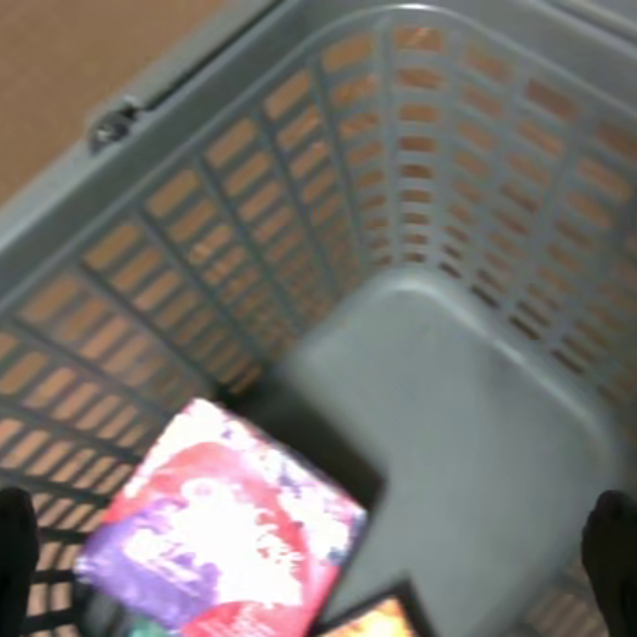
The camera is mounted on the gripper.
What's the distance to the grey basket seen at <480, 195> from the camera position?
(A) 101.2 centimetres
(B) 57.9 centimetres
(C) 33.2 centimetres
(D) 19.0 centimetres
C
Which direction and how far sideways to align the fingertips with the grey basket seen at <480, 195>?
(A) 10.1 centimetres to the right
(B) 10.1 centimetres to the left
A
